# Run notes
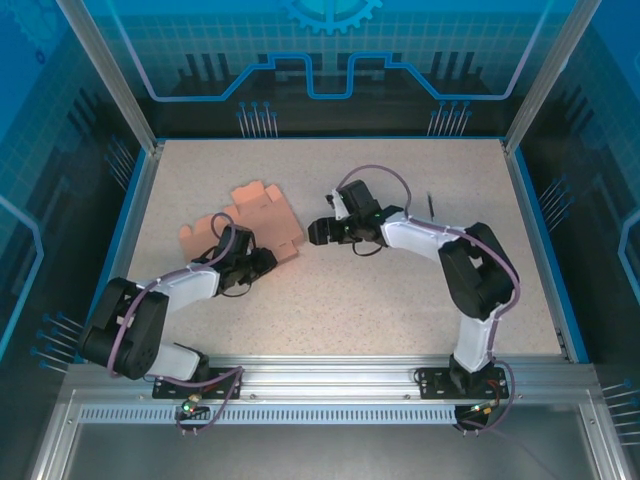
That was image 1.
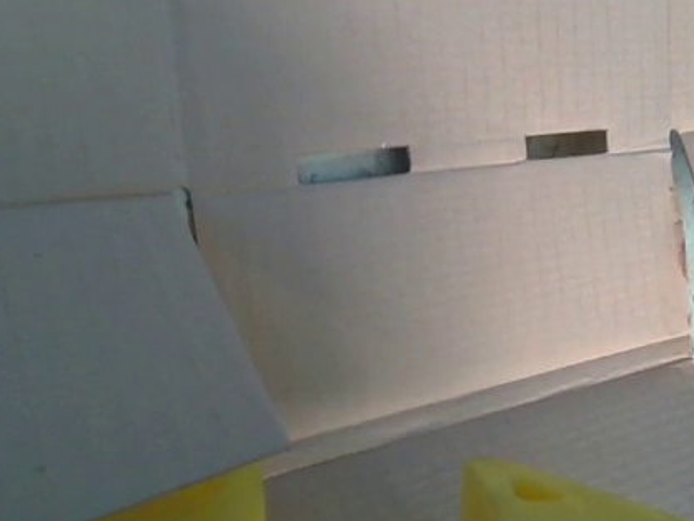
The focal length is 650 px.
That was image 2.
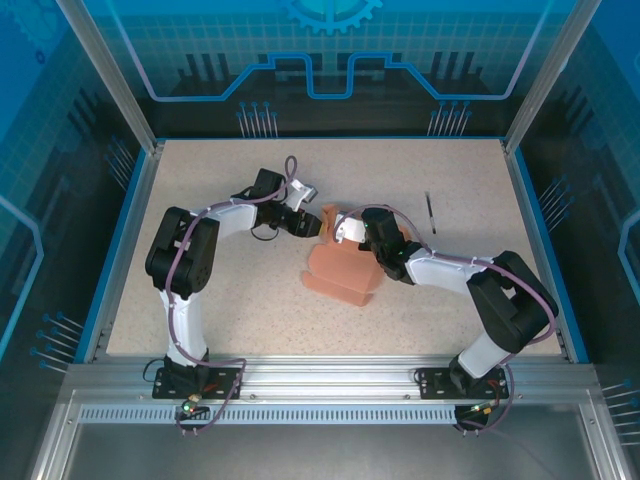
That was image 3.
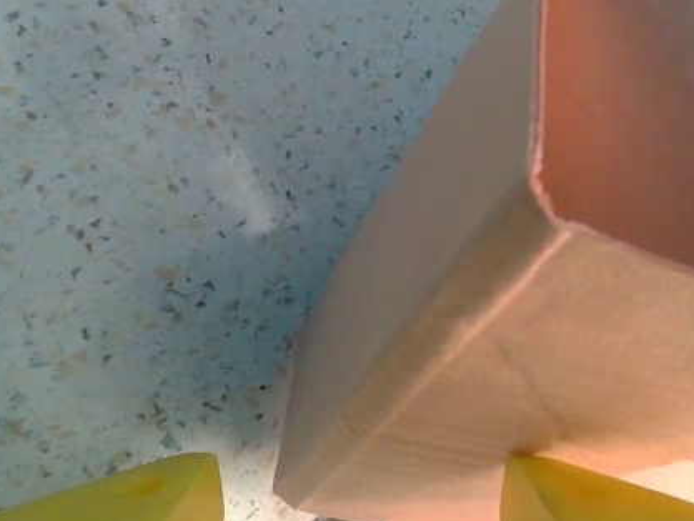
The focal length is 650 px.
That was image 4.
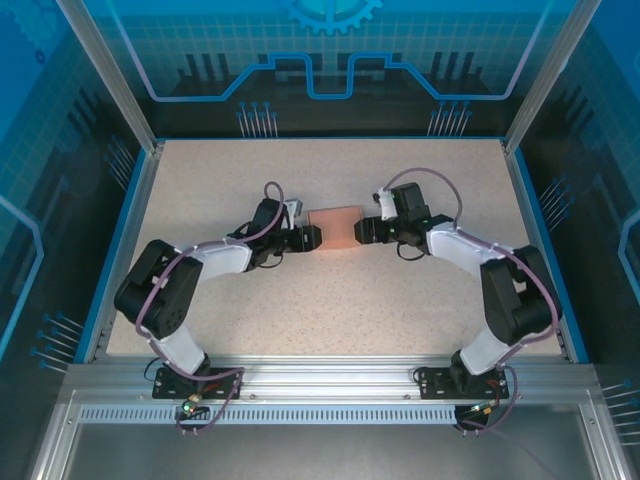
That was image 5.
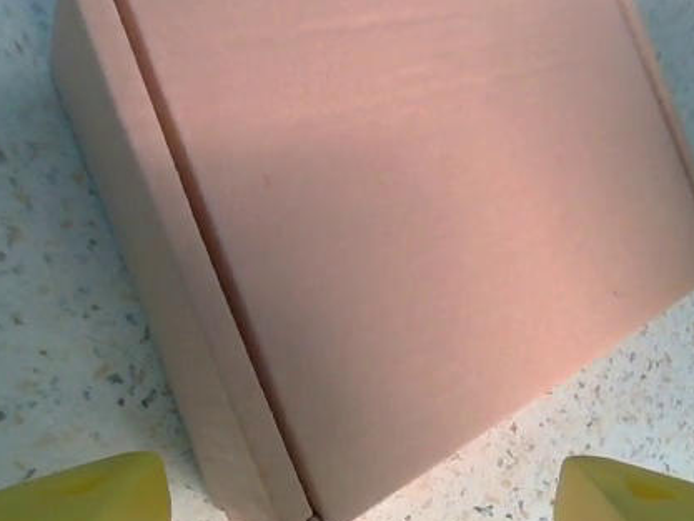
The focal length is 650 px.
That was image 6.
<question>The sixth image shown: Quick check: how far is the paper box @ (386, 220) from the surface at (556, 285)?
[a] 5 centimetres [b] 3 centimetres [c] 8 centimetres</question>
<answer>a</answer>
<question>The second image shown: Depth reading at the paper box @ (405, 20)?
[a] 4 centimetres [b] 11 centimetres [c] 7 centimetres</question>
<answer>b</answer>
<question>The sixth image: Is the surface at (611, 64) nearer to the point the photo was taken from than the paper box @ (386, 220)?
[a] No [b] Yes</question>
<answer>a</answer>
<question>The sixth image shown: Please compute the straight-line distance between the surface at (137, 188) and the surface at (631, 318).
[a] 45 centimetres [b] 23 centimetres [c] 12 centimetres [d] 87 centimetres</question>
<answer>c</answer>
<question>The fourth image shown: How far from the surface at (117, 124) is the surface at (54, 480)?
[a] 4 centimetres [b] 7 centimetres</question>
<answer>b</answer>
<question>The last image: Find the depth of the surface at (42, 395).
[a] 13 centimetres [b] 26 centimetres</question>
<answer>a</answer>
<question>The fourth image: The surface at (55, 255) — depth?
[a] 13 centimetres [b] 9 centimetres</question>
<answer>a</answer>
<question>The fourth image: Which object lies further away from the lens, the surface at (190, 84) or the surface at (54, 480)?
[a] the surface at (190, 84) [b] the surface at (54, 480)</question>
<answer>a</answer>
